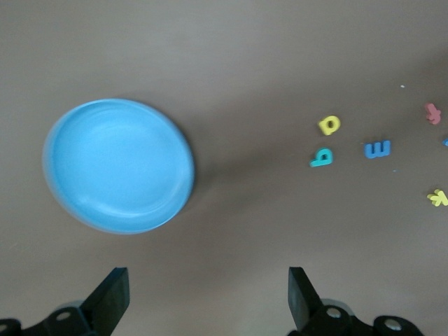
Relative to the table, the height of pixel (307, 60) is 0.0 centimeters.
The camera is 38.7 centimeters above the table.
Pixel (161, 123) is 1.6 centimeters above the table.
